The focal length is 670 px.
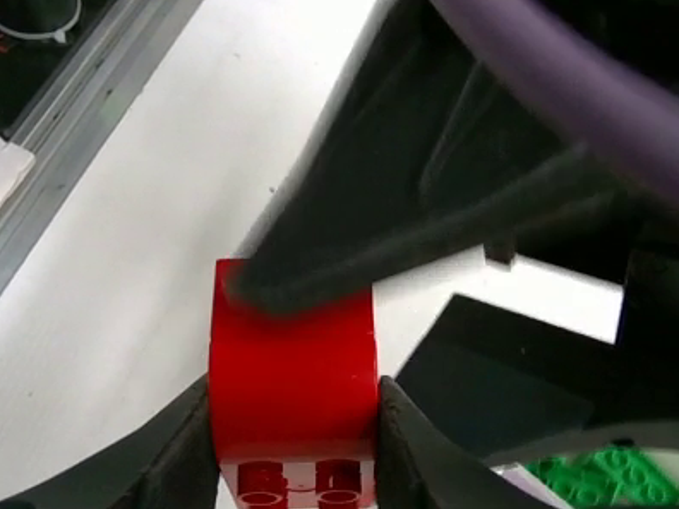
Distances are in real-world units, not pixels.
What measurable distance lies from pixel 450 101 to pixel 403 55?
0.058ft

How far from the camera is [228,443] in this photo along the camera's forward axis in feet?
0.411

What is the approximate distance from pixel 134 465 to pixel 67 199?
1.310ft

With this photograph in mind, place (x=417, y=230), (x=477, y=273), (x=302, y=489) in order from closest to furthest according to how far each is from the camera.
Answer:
(x=417, y=230) < (x=302, y=489) < (x=477, y=273)

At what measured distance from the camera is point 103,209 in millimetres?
457

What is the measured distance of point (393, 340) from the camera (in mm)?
474

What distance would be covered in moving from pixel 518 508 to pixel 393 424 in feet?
0.123

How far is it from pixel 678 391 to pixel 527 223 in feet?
0.300

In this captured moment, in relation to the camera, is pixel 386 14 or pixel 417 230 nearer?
pixel 417 230

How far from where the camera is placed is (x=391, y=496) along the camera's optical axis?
10.6 cm

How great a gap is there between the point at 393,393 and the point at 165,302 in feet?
1.090

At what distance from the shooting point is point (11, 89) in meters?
0.471

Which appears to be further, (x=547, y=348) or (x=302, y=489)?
(x=547, y=348)

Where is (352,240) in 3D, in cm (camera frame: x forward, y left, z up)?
(11.7, -0.2, 0.2)

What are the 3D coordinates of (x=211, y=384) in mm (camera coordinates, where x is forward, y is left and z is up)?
(124, 24, -24)

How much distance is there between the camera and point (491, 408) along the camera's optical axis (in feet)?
0.583

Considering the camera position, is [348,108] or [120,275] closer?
[348,108]

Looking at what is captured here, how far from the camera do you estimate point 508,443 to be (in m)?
0.170

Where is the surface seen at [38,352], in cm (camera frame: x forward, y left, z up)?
(40.2, 18.4, -6.0)

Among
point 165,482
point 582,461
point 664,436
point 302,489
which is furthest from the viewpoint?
point 582,461

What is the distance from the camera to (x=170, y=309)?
1.437 ft

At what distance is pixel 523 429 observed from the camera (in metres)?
0.172

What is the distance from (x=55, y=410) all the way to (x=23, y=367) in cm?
3.3
